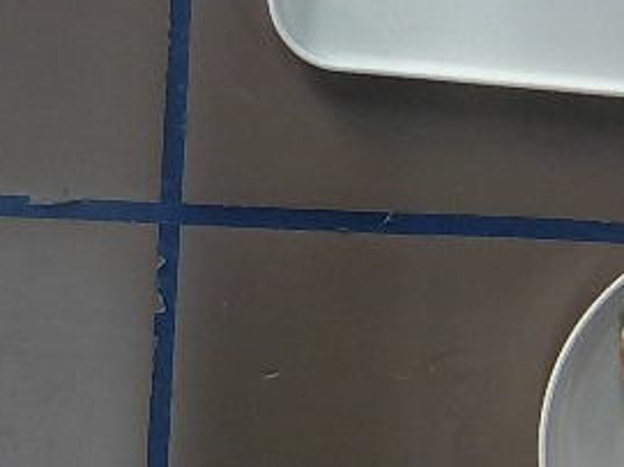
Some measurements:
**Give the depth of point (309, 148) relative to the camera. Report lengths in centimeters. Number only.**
50

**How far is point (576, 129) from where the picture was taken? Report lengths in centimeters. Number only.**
51

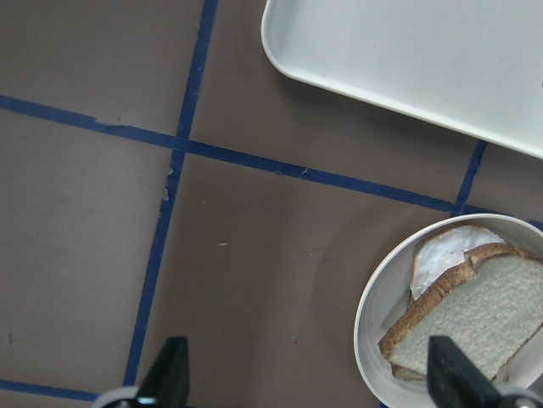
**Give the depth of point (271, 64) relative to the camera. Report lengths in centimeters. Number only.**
26

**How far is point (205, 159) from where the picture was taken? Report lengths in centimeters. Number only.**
28

